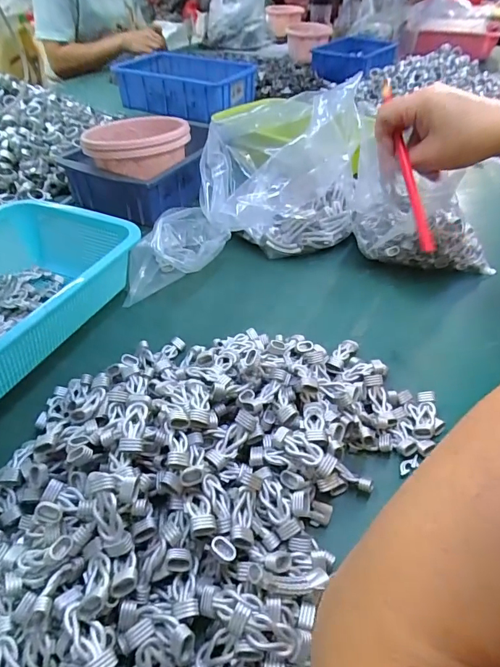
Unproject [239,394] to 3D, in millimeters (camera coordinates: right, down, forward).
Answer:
(-8, 48, 333)

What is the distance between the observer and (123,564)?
0.811ft

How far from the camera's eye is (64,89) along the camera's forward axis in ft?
3.73

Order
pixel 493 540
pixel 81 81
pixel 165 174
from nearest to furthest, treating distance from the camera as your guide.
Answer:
pixel 493 540, pixel 165 174, pixel 81 81

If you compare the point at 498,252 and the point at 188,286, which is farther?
the point at 498,252

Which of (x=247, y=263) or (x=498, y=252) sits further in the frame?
(x=498, y=252)

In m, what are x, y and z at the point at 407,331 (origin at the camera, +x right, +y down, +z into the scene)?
(0.167, -0.002, 0.452)

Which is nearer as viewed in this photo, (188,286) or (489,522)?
(489,522)

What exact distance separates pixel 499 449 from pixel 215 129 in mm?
527

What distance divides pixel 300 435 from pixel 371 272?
0.30 meters

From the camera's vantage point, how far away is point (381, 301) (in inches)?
19.36

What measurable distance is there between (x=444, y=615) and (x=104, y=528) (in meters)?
0.22

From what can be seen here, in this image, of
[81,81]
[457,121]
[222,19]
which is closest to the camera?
[457,121]

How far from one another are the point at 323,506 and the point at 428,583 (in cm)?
22.9

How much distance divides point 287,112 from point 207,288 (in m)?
0.24

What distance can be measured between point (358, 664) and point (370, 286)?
18.26 inches

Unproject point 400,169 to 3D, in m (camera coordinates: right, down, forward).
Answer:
(0.147, -0.160, 0.415)

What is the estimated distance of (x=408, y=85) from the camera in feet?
2.99

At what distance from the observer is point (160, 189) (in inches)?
23.66

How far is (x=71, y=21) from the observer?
1.34 meters

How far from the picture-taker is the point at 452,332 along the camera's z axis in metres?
0.46

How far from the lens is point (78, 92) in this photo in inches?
46.40

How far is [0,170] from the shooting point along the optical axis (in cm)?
66.6
